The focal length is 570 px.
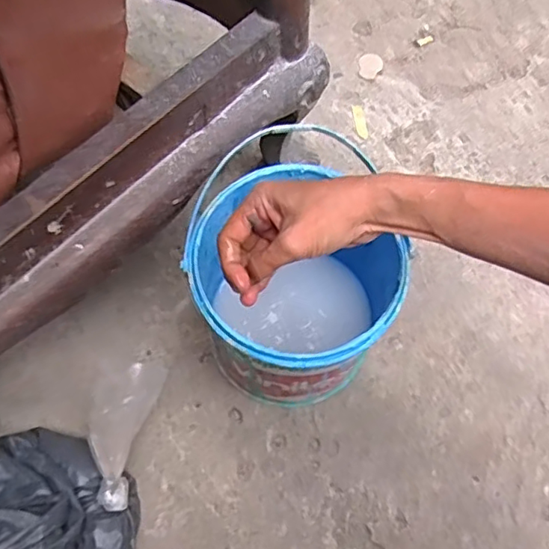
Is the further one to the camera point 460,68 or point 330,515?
point 460,68

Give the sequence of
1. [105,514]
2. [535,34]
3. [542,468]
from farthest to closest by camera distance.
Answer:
[535,34] → [542,468] → [105,514]

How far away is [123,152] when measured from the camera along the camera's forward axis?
1.453 ft

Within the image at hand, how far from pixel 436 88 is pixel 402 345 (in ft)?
1.316

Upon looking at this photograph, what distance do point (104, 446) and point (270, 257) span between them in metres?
0.258

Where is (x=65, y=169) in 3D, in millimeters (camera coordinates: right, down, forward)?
(-156, -78, 429)

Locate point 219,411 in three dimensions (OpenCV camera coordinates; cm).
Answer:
(-5.9, 14.6, 61.6)

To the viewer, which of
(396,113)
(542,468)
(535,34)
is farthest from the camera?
(535,34)

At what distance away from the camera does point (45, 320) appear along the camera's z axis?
0.452 metres

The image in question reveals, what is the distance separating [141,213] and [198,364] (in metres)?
0.227

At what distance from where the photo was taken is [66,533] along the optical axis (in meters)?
0.490

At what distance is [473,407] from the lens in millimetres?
621

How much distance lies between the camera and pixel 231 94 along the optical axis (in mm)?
503

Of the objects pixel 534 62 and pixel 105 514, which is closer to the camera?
pixel 105 514

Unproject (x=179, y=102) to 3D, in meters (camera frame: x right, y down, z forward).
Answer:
(-0.077, -0.139, 0.462)

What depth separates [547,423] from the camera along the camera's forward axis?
2.017 ft

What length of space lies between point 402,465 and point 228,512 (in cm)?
18.4

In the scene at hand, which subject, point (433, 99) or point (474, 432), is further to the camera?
point (433, 99)

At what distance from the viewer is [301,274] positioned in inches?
24.90

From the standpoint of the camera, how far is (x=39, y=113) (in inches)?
16.33

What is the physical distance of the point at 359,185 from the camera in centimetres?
37.7

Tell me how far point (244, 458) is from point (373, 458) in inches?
5.29

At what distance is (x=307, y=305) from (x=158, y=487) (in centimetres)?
24.1
